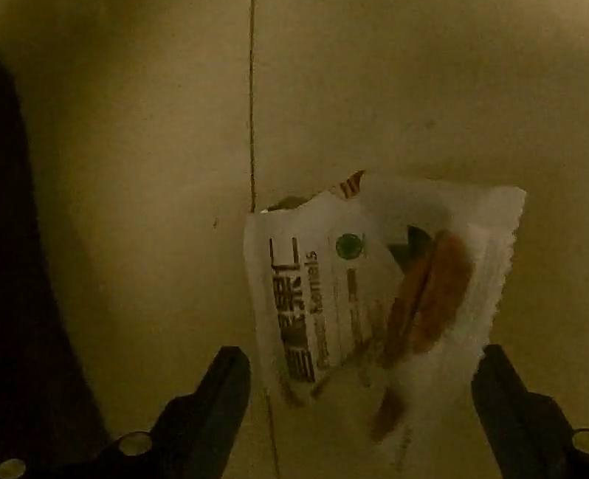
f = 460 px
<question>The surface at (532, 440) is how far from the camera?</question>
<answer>7.0 cm from the camera.</answer>
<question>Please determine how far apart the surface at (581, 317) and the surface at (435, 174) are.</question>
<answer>It's about 5.5 cm.</answer>
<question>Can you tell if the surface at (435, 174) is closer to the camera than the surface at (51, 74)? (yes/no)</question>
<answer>yes</answer>
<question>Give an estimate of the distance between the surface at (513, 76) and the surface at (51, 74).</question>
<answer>Just about 18.9 cm.</answer>
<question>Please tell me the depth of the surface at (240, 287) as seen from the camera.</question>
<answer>14.1 cm or so.</answer>
